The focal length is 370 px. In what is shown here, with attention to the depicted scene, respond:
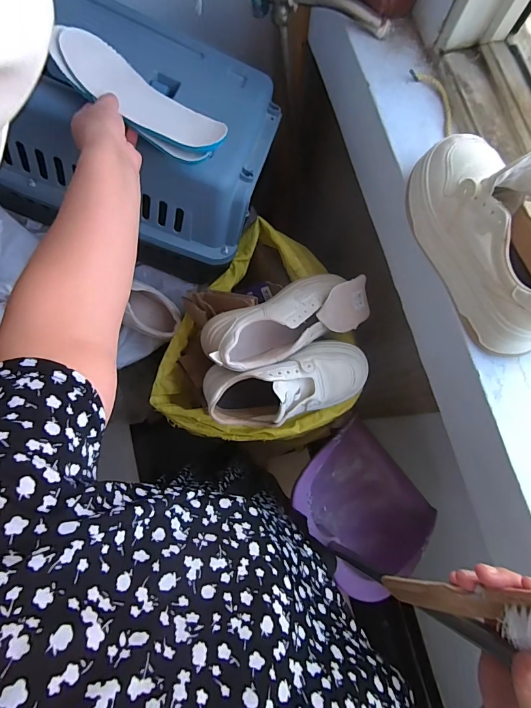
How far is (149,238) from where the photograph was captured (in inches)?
23.72

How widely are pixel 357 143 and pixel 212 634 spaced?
2.120 feet

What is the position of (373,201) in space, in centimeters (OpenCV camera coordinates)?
(16.8, -23.9, 58.5)

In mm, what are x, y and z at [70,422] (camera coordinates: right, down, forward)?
(-135, 47, 258)

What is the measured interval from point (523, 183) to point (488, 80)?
0.21 m

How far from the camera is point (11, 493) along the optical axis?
0.20 metres

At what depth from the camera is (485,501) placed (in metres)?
0.48

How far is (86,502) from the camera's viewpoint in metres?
0.24

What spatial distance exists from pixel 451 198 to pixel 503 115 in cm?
18.0

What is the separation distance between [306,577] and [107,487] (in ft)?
0.70

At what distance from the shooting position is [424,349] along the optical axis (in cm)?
52.7

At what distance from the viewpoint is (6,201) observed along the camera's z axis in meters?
0.68

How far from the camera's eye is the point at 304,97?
2.868ft

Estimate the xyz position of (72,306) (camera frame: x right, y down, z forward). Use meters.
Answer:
(-0.163, -0.040, 0.316)

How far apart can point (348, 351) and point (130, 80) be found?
0.45 meters

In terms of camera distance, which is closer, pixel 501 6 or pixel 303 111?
pixel 501 6

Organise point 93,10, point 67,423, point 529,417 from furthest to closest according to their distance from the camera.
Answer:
point 93,10 > point 529,417 > point 67,423

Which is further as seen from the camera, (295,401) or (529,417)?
(295,401)

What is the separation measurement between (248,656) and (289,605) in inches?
2.35

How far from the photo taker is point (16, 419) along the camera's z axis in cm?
23.0

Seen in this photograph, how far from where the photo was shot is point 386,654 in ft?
4.05

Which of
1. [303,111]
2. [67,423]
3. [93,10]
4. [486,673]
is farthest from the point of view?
[303,111]

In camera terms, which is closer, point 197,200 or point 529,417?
point 529,417
